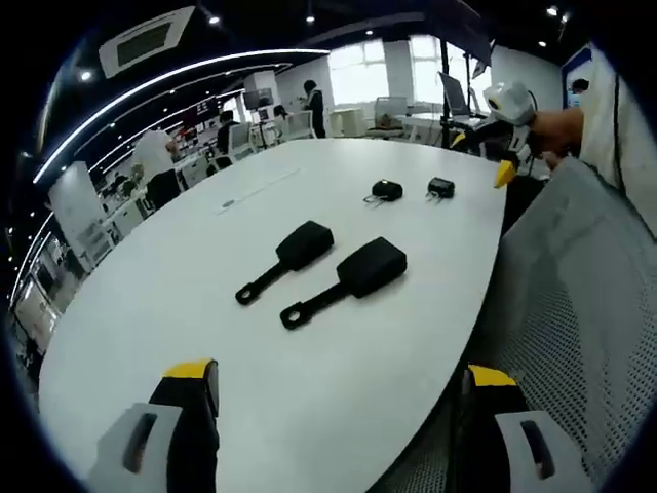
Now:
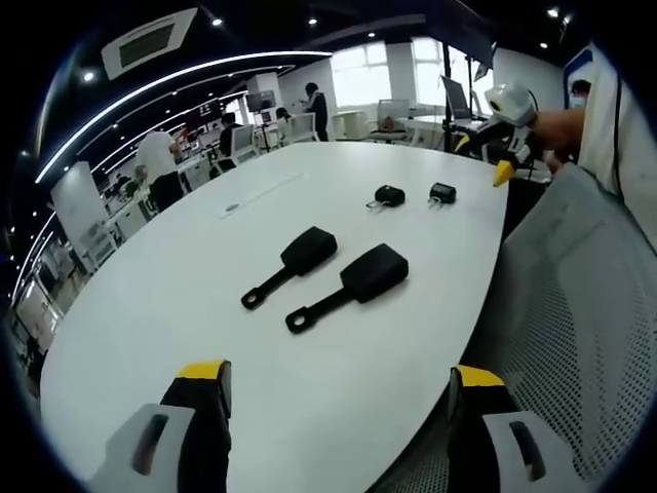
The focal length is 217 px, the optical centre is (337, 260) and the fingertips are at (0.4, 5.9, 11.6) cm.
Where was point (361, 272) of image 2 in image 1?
[358, 266]
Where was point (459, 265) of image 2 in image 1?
[457, 260]
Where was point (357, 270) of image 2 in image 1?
[354, 264]
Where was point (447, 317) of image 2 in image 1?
[444, 313]
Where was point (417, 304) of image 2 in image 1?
[415, 299]
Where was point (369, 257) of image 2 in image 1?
[365, 251]
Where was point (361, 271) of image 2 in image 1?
[358, 266]
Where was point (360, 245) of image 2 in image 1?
[357, 240]
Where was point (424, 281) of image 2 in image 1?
[422, 276]
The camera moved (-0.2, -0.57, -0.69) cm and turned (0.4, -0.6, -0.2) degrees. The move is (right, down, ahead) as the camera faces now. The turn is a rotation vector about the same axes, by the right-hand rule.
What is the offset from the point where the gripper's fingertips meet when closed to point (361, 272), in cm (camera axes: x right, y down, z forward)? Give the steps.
In image 1: (358, 266)
Lens distortion: small
Corrected for the turn = (358, 266) rotated by (-0.4, 0.6, 0.2) degrees = (360, 268)
Parallax in y = 268 - 272 = -4 px, too small to triangulate
Depth by eye ≈ 25.3 cm
Right of the camera = (x - centre x) · depth / focal length = (361 - 337) · 25.3 / 217 = 2.8 cm
Down from the camera = (y - centre y) · depth / focal length = (272 - 260) · 25.3 / 217 = 1.4 cm
Offset = (right, down, depth) - fingertips = (2.8, 1.4, 25.3) - (0.4, 5.9, 11.6) = (2.4, -4.5, 13.7) cm
Would closing now pinch that exact spot? no
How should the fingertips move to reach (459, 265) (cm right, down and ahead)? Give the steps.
In image 1: (457, 260)
Lens distortion: too large to triangulate
Depth by eye ≈ 26.9 cm
Right of the camera ≈ 16.9 cm
Down from the camera ≈ 0.8 cm
Offset = (right, down, depth) - fingertips = (16.9, 0.8, 26.9) - (0.4, 5.9, 11.6) = (16.5, -5.1, 15.3) cm
Would closing now pinch that exact spot? no
